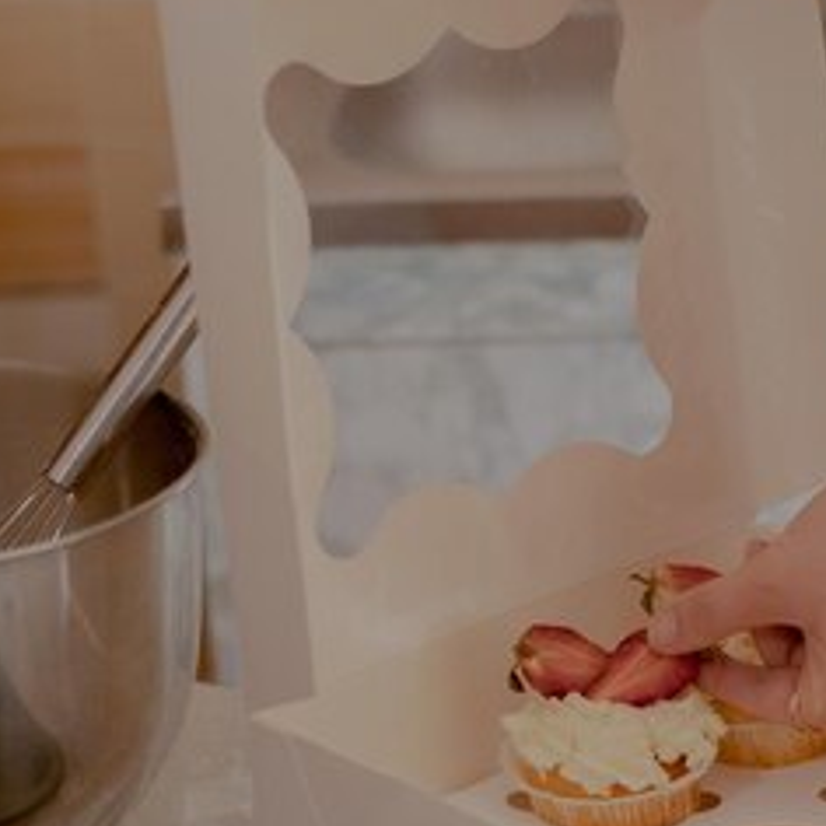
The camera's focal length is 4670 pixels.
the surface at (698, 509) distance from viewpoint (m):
1.548
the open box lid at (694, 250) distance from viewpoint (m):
1.532
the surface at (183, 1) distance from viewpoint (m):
1.374
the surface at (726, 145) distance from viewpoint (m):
1.527
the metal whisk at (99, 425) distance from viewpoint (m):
1.496
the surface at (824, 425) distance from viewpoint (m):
1.568
